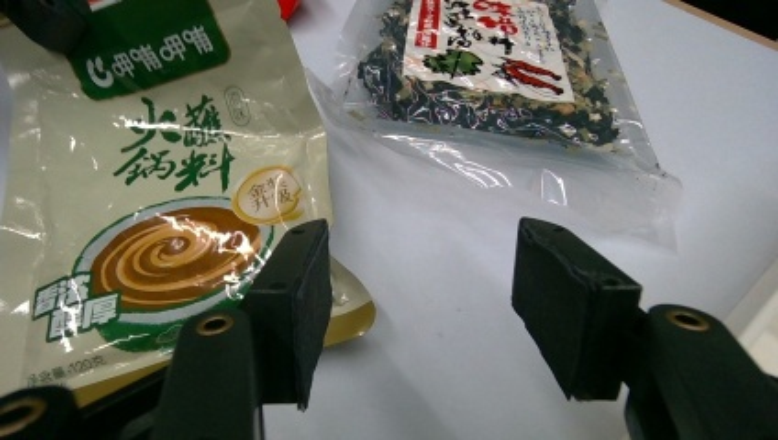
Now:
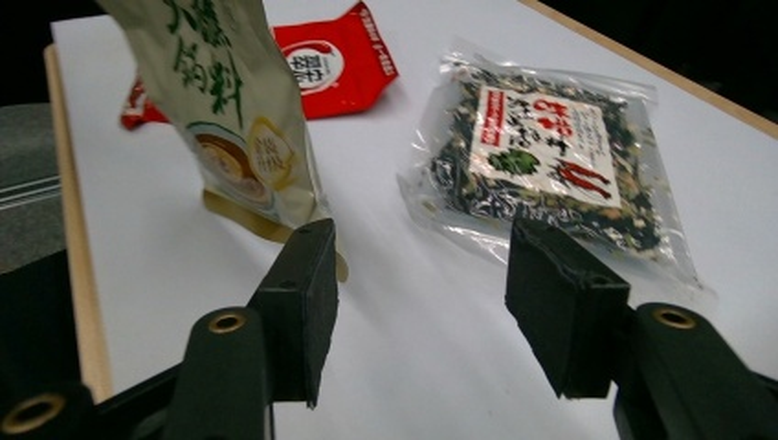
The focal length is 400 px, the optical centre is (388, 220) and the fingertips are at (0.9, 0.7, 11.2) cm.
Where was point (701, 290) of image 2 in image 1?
[664, 178]
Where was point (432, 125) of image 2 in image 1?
[357, 31]
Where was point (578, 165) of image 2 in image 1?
[526, 63]
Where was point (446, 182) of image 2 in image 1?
[376, 88]
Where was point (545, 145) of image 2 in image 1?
[488, 44]
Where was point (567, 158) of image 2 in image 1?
[513, 56]
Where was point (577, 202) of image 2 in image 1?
[526, 100]
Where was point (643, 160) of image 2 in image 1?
[595, 54]
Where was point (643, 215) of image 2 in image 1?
[598, 109]
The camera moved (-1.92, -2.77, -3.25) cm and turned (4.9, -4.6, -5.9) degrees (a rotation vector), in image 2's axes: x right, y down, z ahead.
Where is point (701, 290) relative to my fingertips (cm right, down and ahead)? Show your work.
Match in image 1: (664, 178)
Lens distortion: small
Corrected for the turn = (664, 178) rotated by (-4.9, 4.6, 5.9) degrees = (715, 243)
Shift in y = 243 - 290 = -47 px
Pixels from centre = 243 - 220 = 23 px
Depth = (focal length × move down - pixels from centre × move ahead) / shift = (400 × (-2.77) - 23 × (-3.25)) / (-47) = (-1108 - (-74.75)) / (-47) = -1033.25 / (-47) = 22.0 cm
Right of the camera ≈ 17.4 cm
Down from the camera ≈ 3.9 cm
From the fingertips = (right, down, depth) - fingertips = (17.4, 3.9, 22.0) - (0.9, 0.7, 11.2) = (16.5, 3.2, 10.8) cm
Would the fingertips close on that exact spot? no
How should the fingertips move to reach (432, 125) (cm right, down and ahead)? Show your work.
Match in image 1: (357, 31)
Lens distortion: small
Corrected for the turn = (357, 31) rotated by (-4.9, 4.6, 5.9) degrees = (407, 71)
Shift in y = 71 - 125 = -54 px
Pixels from centre = 71 - 220 = -149 px
Depth = (focal length × move down - pixels from centre × move ahead) / shift = (400 × (-2.77) - (-149) × (-3.25)) / (-54) = (-1108 - 484.25) / (-54) = -1592.25 / (-54) = 29.5 cm
Right of the camera = (x - centre x) × depth / focal length = (432 - 388) × 29.5 / 400 = 3.2 cm
Down from the camera = (y - centre y) × depth / focal length = (125 - 220) × 29.5 / 400 = -7.0 cm
From the fingertips = (right, down, depth) - fingertips = (3.2, -7.0, 29.5) - (0.9, 0.7, 11.2) = (2.3, -7.7, 18.3) cm
Would the fingertips close on that exact spot? no
